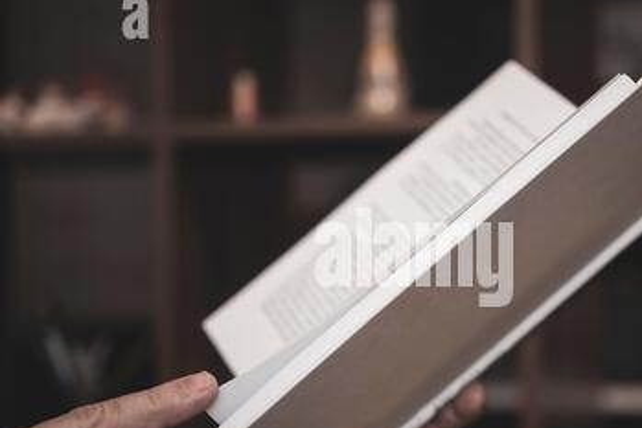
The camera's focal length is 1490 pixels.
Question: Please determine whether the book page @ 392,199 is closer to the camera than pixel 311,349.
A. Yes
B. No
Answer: B.

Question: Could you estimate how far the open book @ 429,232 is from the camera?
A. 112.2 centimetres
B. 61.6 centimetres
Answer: B.

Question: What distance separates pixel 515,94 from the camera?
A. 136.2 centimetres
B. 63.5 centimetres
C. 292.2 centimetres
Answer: B.

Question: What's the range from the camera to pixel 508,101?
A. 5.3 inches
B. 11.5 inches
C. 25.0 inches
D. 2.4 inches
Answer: C.

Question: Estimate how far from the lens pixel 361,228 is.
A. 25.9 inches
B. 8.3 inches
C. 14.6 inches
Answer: A.

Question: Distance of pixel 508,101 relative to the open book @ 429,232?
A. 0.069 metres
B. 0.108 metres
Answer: A.

